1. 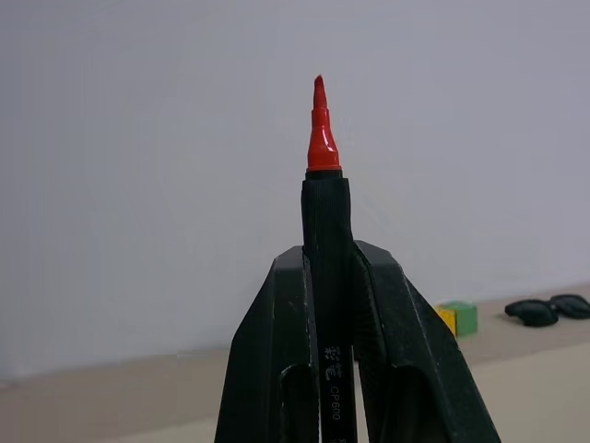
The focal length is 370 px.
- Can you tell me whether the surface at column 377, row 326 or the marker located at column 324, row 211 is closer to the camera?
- The surface at column 377, row 326
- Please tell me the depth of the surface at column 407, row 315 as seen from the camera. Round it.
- 7 cm
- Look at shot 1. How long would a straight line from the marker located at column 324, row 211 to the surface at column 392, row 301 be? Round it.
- 3 cm
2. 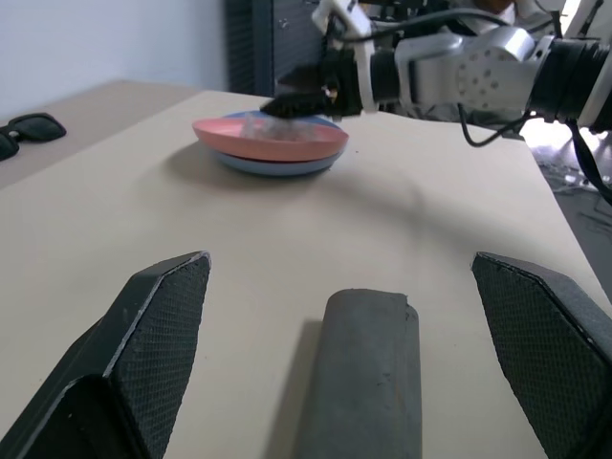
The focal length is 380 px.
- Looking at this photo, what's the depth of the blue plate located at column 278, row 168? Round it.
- 44 cm
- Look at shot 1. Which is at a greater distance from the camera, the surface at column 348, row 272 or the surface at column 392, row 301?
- The surface at column 348, row 272
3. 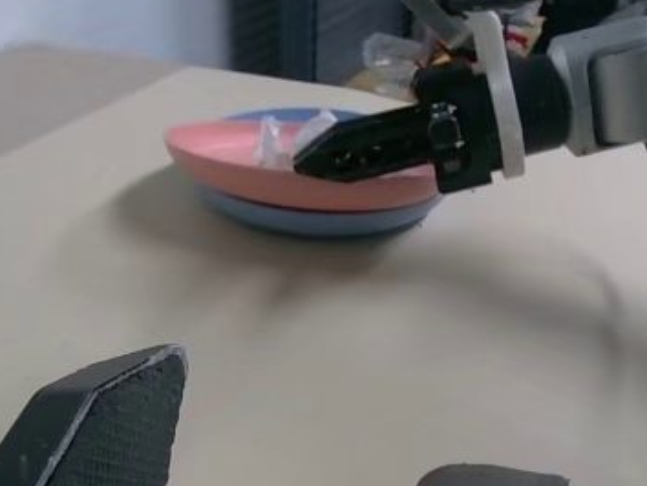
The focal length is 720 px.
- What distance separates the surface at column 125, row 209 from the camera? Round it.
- 49 cm
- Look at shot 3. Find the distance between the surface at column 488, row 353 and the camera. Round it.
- 36 cm
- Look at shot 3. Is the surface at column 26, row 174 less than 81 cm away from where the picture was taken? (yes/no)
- Yes
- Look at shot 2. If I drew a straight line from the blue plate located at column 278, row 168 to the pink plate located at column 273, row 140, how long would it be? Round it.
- 4 cm
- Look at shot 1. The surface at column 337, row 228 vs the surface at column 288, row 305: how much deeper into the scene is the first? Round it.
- 2 cm
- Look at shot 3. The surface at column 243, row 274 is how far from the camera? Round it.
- 42 cm
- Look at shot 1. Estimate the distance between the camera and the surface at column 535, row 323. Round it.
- 56 cm
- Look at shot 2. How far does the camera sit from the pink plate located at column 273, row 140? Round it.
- 45 cm
